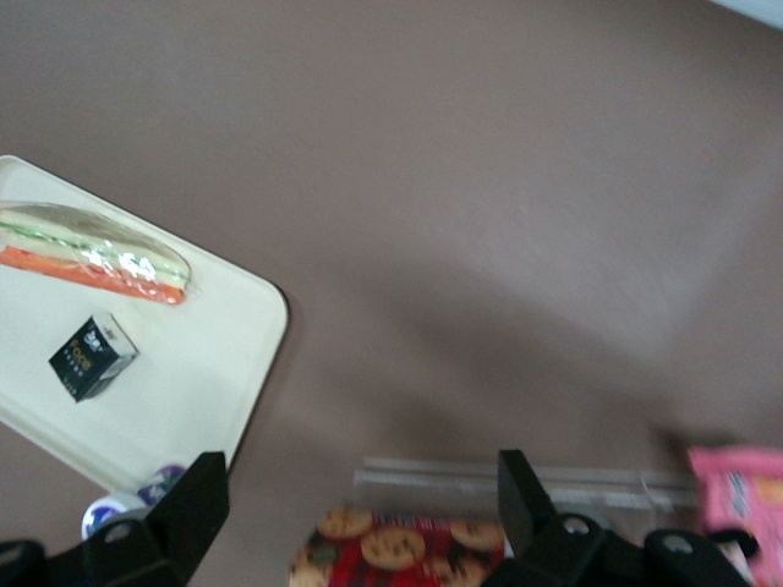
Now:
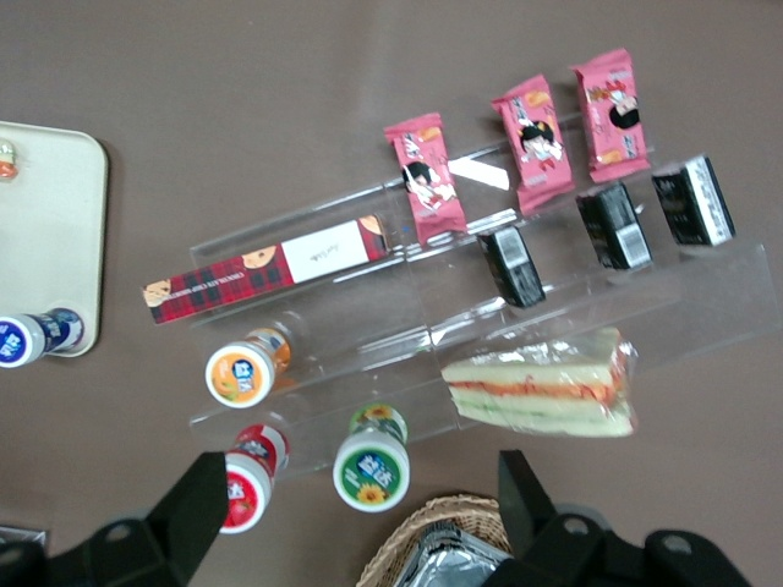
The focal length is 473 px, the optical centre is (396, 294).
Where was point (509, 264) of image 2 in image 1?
out of view
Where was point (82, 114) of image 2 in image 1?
[276, 256]
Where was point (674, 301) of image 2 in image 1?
out of view
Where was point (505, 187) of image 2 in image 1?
out of view
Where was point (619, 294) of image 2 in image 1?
out of view
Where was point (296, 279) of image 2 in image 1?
out of view
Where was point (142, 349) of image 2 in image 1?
[255, 550]
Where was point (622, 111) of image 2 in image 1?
out of view
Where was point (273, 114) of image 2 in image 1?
[514, 333]
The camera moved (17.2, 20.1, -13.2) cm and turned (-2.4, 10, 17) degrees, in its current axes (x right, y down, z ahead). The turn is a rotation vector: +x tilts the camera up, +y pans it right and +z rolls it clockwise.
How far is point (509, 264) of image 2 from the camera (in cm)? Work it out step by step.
Match in image 1: out of view, so can't triangulate
Depth ≈ 40.1 cm
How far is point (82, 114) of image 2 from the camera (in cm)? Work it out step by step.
Match in image 1: (276, 256)
Lens distortion: small
Without the rotation = (276, 256) rotated by (2.4, -10, -17) degrees = (174, 285)
Shift in y = 285 − 114 = 171 px
Pixels from centre = 285 − 294 = -9 px
Depth = (focal length × move down − pixels from centre × move ahead) / shift = (473 × 20.1 − (-9) × (-13.2)) / 171 = (9507.3 − 118.8) / 171 = 9388.5 / 171 = 54.9 cm
